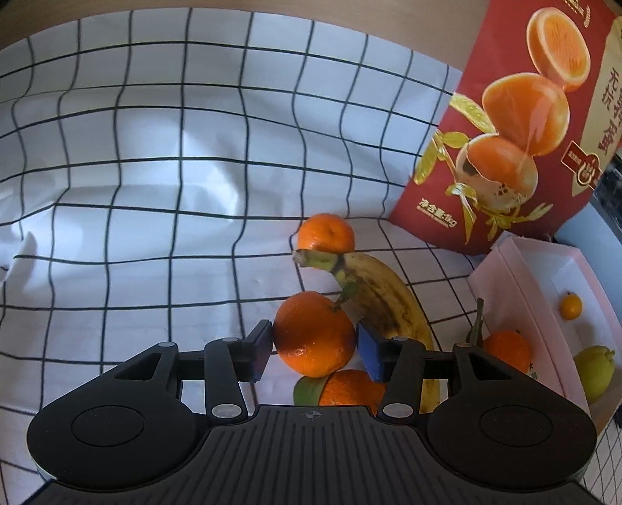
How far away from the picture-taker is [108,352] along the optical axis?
0.14m

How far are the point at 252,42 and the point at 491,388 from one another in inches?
9.66

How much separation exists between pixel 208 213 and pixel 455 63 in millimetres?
266

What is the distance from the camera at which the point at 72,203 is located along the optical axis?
0.478ft

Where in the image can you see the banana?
[383,307]

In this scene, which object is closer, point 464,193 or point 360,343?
point 360,343

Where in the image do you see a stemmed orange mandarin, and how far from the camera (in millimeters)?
(314, 335), 127 millimeters

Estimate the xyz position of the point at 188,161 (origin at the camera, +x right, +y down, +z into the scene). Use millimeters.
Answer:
(-80, -62, 171)

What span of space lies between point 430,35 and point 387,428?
28.8 centimetres

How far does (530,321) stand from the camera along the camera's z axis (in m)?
0.18

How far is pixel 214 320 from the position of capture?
176 mm

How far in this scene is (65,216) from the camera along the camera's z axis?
0.467ft

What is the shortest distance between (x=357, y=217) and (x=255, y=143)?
11.5 cm

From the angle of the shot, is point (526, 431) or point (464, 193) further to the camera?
point (464, 193)

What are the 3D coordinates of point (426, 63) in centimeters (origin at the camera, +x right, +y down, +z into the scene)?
(10.6, -17.8, 21.0)

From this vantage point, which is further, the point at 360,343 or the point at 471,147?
the point at 471,147

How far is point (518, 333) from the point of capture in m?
0.19

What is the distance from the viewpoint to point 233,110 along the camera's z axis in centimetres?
18.6

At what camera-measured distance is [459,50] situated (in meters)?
0.20
